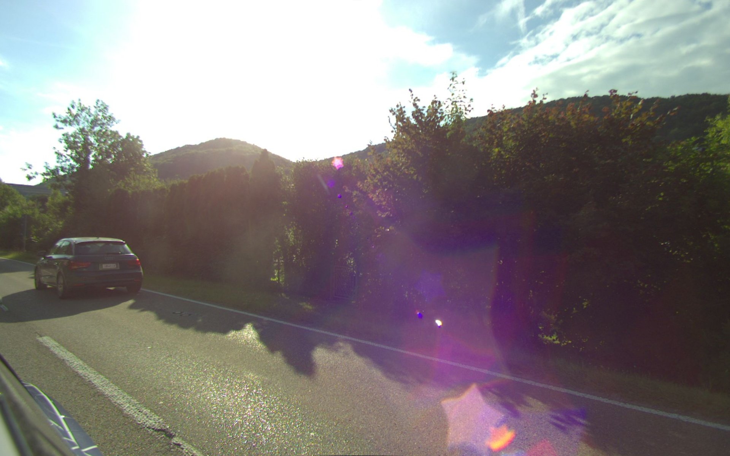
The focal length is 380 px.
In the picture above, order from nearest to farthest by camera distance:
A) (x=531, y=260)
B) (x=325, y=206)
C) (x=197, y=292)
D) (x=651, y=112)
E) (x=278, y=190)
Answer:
(x=651, y=112) → (x=531, y=260) → (x=197, y=292) → (x=325, y=206) → (x=278, y=190)

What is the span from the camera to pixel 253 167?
44.6 feet

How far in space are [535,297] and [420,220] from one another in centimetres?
352

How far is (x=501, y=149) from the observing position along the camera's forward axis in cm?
847

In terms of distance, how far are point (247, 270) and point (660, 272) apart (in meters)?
12.1

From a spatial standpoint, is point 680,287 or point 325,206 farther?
point 325,206

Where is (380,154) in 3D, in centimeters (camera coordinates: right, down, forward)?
(48, -157, 852)

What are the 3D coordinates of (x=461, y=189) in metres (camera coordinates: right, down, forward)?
(1.96, -0.69, 7.30)

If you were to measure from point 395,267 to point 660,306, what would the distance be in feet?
16.8

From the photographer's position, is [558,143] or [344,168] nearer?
[558,143]

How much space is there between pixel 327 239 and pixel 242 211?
4485 mm

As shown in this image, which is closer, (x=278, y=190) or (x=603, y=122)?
(x=603, y=122)

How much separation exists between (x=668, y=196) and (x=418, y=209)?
4.09 m

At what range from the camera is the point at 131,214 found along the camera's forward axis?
22545 mm

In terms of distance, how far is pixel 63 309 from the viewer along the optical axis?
7.69 metres

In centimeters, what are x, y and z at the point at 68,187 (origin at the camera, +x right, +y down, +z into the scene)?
(-2438, -322, 3177)

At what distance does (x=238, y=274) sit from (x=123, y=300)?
588 cm

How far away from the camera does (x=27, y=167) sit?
29.5 metres

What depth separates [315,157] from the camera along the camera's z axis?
1183cm

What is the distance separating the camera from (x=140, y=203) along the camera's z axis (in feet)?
68.5

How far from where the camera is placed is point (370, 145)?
8746mm

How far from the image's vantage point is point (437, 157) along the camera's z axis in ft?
23.6

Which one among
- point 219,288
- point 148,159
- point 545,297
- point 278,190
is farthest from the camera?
point 148,159
